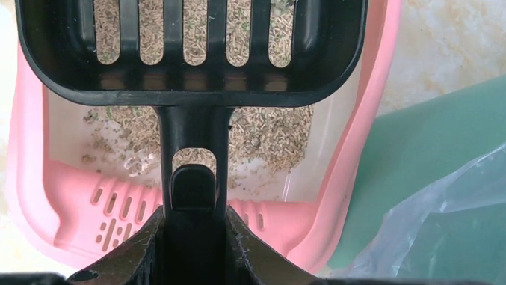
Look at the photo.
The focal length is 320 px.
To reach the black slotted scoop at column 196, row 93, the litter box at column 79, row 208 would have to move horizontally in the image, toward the right.
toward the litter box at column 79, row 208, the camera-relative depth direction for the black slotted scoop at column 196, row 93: farther
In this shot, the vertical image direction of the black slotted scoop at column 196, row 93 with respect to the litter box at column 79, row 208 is up.
